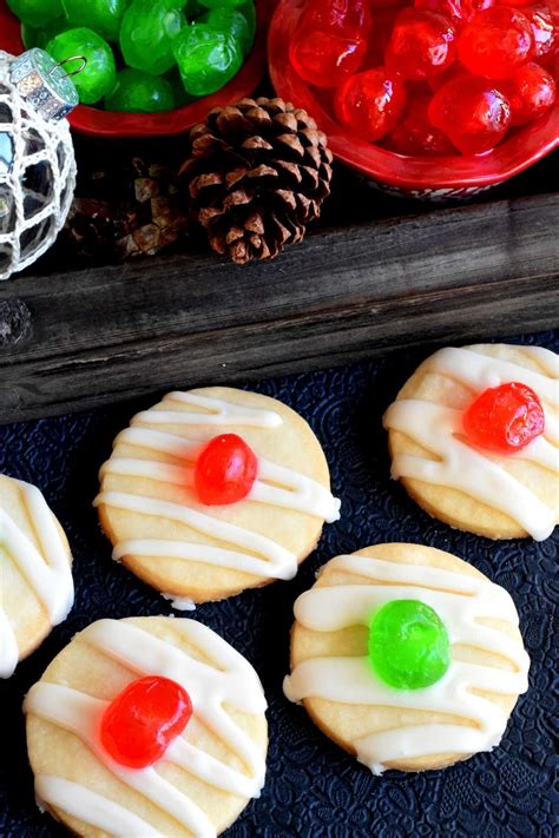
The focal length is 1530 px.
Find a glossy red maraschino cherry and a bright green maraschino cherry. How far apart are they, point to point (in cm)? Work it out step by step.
Glossy red maraschino cherry: pixel (144, 720), depth: about 35.2 cm
Bright green maraschino cherry: pixel (408, 645), depth: about 36.0 cm
Offset across the image: about 6.4 cm
Depth offset = 36.0 - 35.2 = 0.8 cm
Total distance = sqrt(offset across the image^2 + depth offset^2) = sqrt(6.4^2 + 0.8^2) = 6.4 cm
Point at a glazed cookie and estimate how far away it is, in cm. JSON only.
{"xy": [214, 494], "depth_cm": 38.3}
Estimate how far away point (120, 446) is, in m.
0.397
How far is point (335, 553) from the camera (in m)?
0.397
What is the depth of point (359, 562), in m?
0.384
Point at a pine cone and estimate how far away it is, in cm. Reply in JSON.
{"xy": [256, 177], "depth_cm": 35.5}
